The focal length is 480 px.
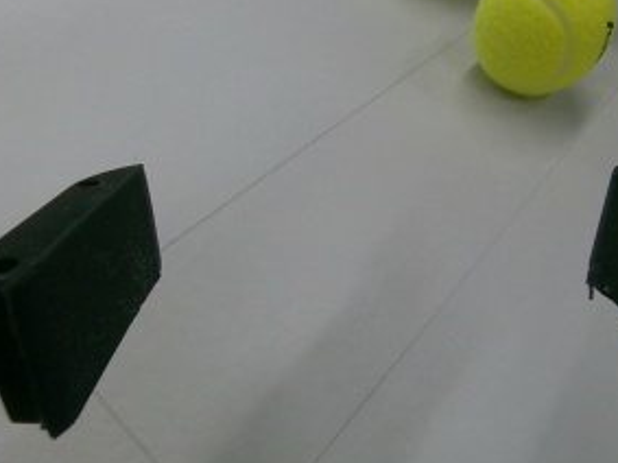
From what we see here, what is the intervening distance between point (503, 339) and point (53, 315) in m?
0.14

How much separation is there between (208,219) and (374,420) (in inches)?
3.81

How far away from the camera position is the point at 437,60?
0.873 ft

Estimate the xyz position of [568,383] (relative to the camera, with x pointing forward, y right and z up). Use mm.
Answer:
(151, 86, -51)

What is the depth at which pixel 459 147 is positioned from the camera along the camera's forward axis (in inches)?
8.71

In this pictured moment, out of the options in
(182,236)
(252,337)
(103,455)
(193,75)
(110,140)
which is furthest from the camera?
(193,75)

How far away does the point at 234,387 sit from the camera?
0.15 m

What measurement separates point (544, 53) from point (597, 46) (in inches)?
0.98

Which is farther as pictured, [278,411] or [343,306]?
[343,306]

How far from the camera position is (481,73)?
10.25 inches

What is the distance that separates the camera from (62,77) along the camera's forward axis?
239 millimetres

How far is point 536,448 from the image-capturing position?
138 mm

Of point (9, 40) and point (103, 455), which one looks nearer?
point (103, 455)

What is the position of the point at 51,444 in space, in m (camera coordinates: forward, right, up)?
(0.137, -0.071, -0.059)

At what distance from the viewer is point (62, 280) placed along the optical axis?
0.07 meters

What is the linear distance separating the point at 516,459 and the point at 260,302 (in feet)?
0.31

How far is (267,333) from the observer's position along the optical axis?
0.523ft

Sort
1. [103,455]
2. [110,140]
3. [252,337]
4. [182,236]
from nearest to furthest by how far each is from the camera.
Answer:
[103,455]
[252,337]
[182,236]
[110,140]

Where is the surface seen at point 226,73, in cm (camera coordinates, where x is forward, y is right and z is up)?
(24.8, -4.3, 8.2)

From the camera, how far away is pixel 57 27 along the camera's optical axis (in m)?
0.27

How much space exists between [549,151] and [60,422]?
0.23 metres

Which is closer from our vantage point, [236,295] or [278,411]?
[278,411]

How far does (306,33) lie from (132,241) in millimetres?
224
